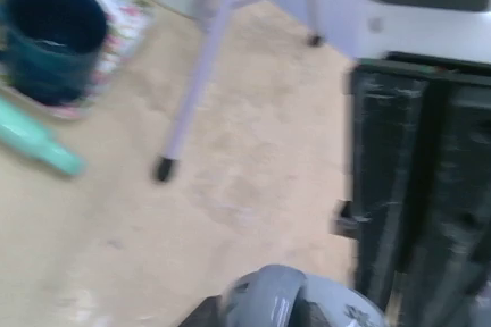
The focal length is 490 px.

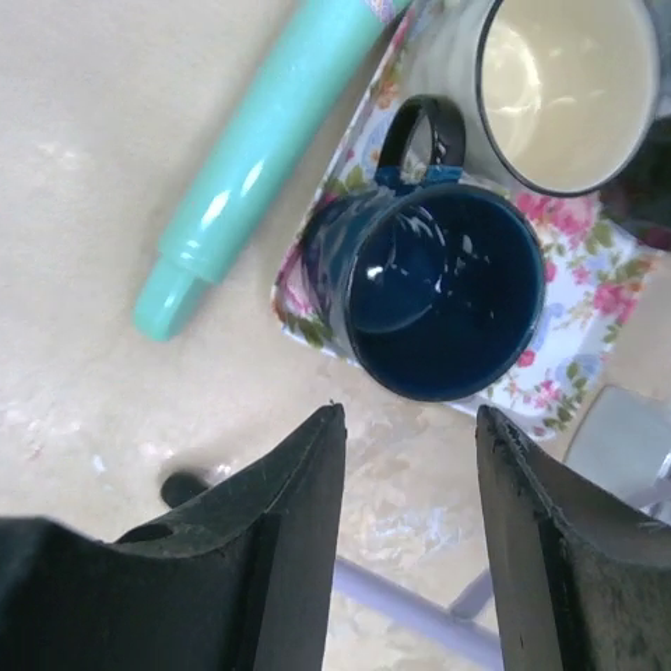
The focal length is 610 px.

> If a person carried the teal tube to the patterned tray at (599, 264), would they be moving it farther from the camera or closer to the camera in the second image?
Farther.
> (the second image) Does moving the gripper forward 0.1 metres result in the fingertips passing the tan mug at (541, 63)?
No.
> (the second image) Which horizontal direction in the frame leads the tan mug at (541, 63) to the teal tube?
Left.
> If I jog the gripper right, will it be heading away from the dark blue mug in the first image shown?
Yes.
